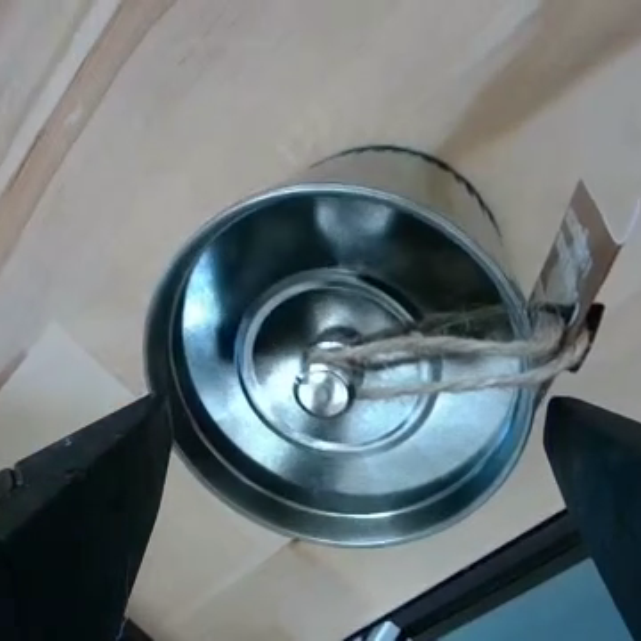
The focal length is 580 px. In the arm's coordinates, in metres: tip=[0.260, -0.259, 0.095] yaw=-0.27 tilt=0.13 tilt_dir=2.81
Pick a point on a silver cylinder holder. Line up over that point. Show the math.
Silver cylinder holder: pixel (344, 383)
Going straight down, the gripper lands at: (356, 419)
Error right in the picture: about -0.002 m
Error up in the picture: about 0.009 m
Picture right, in the arm's axes = (cos(yaw), sin(yaw)) = (cos(-0.27), sin(-0.27)) = (0.964, -0.267)
Picture up, in the arm's axes = (-sin(yaw), cos(yaw)) = (0.267, 0.964)
Move = error right * picture right + error up * picture up = -0.002 * (0.964, -0.267) + 0.009 * (0.267, 0.964) = (0.000, 0.009) m
New position = tip + move = (0.260, -0.259) + (0.000, 0.009) = (0.260, -0.250) m
Length of the move = sqrt(0.000^2 + 0.009^2) = 0.009 m
Lined up before moving (within 0.02 m)? 0.009 < 0.02, so yes
